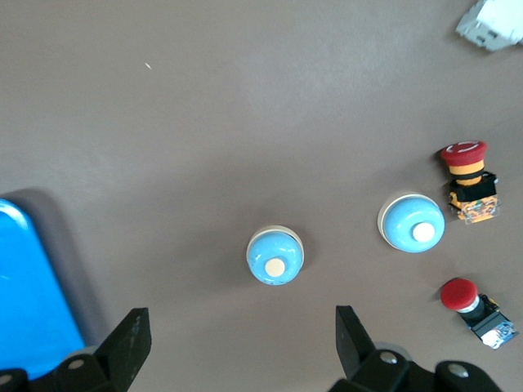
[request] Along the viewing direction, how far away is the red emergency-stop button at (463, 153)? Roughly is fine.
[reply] Roughly 12 inches.
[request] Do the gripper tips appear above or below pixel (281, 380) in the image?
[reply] Above.
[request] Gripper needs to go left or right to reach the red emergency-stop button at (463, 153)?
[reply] Right.
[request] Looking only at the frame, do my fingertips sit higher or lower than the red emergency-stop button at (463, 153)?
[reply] Lower.
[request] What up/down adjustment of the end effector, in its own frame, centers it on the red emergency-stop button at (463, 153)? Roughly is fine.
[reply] Up: 3 inches.
